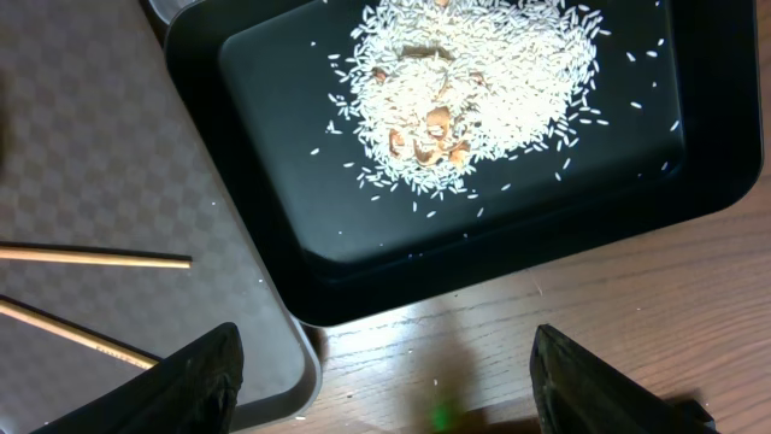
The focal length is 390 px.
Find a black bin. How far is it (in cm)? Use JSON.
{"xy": [301, 271], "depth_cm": 26.6}
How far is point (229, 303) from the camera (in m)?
0.282
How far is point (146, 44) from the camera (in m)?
0.226
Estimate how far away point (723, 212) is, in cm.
25.5
